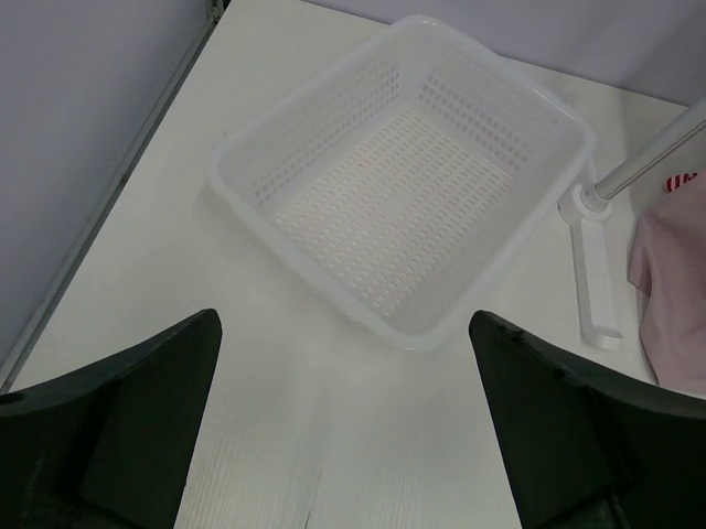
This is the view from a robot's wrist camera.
Grasp planning: width of the white perforated basket located at column 395, row 179? A rough figure will do. Don't use digits. two hundred fifty-eight millimetres
